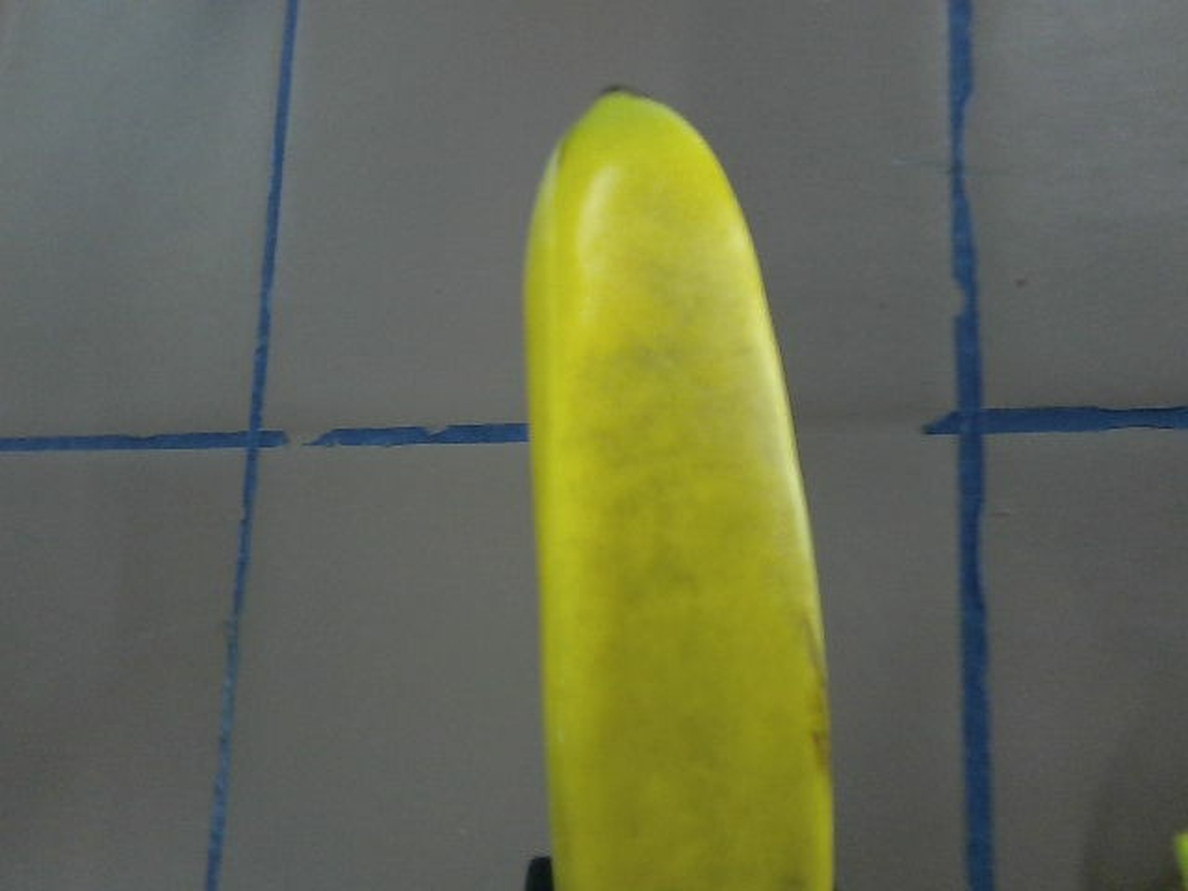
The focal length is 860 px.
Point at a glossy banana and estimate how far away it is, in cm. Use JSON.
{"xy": [687, 706], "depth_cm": 10.7}
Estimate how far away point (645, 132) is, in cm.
12.9
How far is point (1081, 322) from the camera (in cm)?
34.2
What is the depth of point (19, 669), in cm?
57.9
